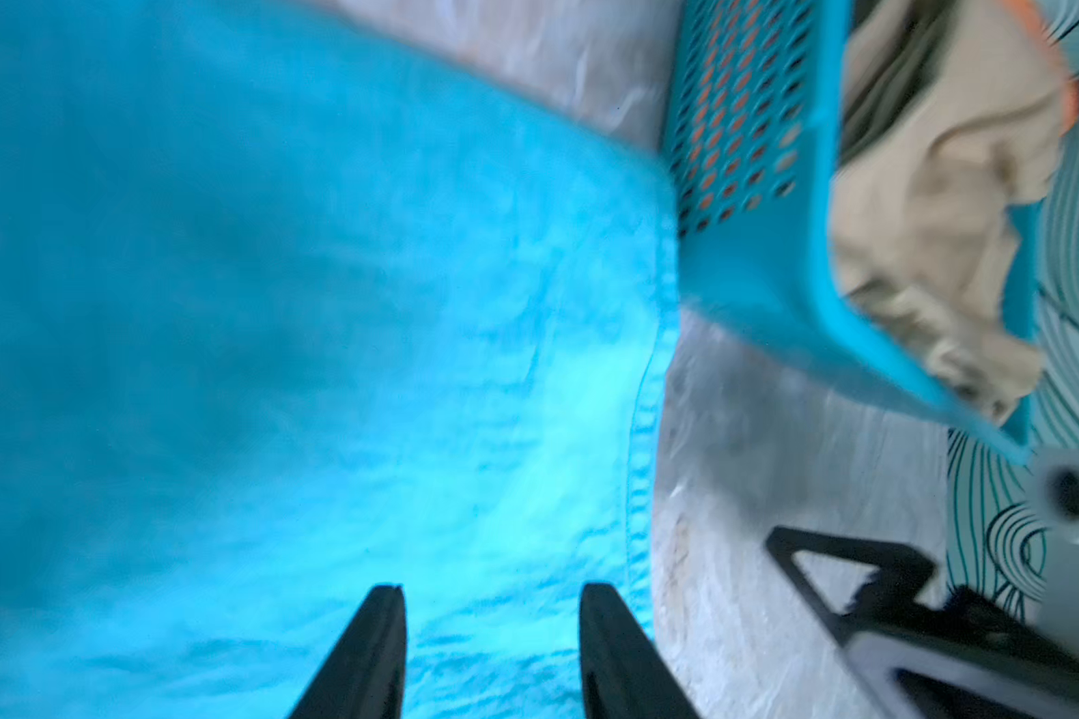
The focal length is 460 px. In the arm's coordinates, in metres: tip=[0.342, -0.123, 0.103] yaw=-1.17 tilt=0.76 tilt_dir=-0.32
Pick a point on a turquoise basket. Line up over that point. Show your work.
Turquoise basket: at (767, 16)
Where the gripper would land: (386, 518)
Error right in the image ≈ 0.166 m
Error up in the image ≈ 0.201 m
Image right, in the arm's axes = (cos(yaw), sin(yaw)) = (cos(-1.17), sin(-1.17)) = (0.390, -0.921)
Image up, in the arm's axes = (-sin(yaw), cos(yaw)) = (0.921, 0.390)
Move = error right × image right + error up × image up = 0.166 × (0.390, -0.921) + 0.201 × (0.921, 0.390) = (0.250, -0.074) m
Goal = tip + move = (0.342, -0.123) + (0.250, -0.074) = (0.592, -0.197) m
Distance to move = √(0.250² + (-0.074)²) = 0.261 m
Lined up before moving (within 0.02 m)? 0.261 ≥ 0.02, so no
